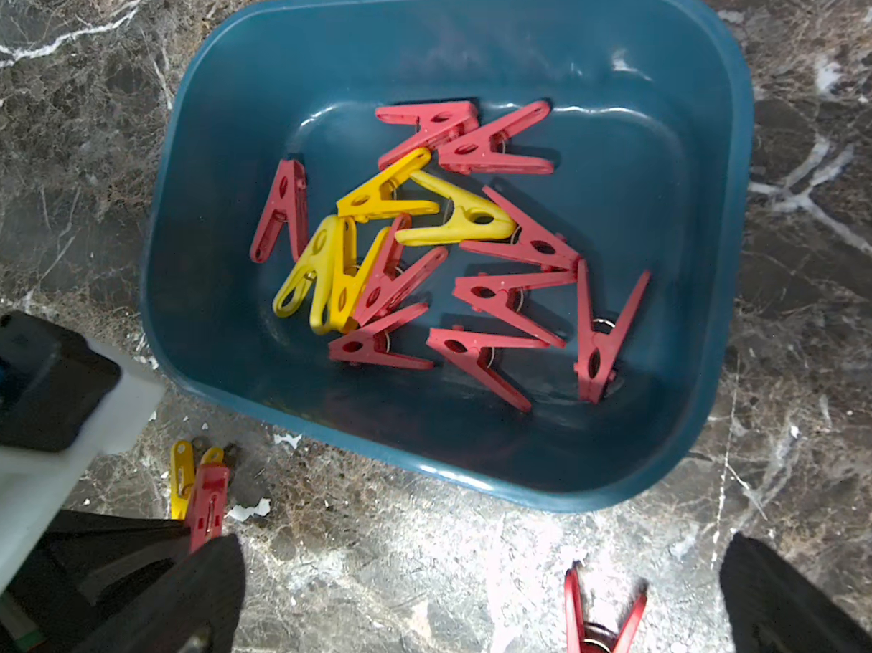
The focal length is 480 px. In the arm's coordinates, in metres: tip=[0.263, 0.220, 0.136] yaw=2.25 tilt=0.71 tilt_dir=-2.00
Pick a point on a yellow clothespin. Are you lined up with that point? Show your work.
Yellow clothespin: at (479, 222)
Spot straight below the gripper: (550, 487)
Offset right in the image ≈ -0.046 m
Offset up in the image ≈ 0.098 m
Image right, in the arm's axes = (cos(yaw), sin(yaw)) = (cos(2.25), sin(2.25)) = (-0.628, 0.778)
Image up, in the arm's axes = (-sin(yaw), cos(yaw)) = (-0.778, -0.628)
Move = offset right · image right + offset up · image up = -0.046 · (-0.628, 0.778) + 0.098 · (-0.778, -0.628) = (-0.047, -0.097) m
Goal = tip + move = (0.263, 0.220) + (-0.047, -0.097) = (0.216, 0.123) m
Distance to move = √((-0.047)² + (-0.097)²) = 0.108 m
Lined up (within 0.02 m)? 0.108 ≥ 0.02, so no
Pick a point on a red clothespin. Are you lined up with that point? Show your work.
Red clothespin: at (598, 345)
Spot straight below the gripper: (550, 487)
Offset right in the image ≈ 0.009 m
Offset up in the image ≈ 0.043 m
Image right, in the arm's axes = (cos(yaw), sin(yaw)) = (cos(2.25), sin(2.25)) = (-0.628, 0.778)
Image up, in the arm's axes = (-sin(yaw), cos(yaw)) = (-0.778, -0.628)
Move = offset right · image right + offset up · image up = 0.009 · (-0.628, 0.778) + 0.043 · (-0.778, -0.628) = (-0.039, -0.020) m
Goal = tip + move = (0.263, 0.220) + (-0.039, -0.020) = (0.224, 0.200) m
Distance to move = √((-0.039)² + (-0.020)²) = 0.044 m
Lined up (within 0.02 m)? 0.044 ≥ 0.02, so no
